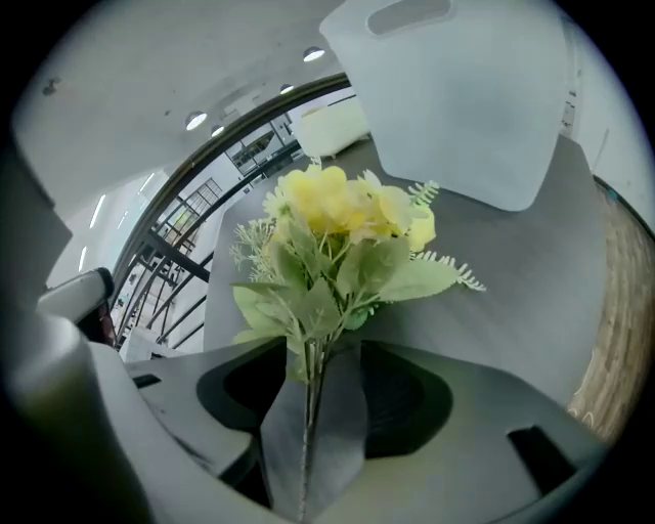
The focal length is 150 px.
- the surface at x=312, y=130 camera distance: 319 mm.
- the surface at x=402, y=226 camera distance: 97 mm.
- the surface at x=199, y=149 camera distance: 431 mm.
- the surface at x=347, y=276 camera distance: 88 mm.
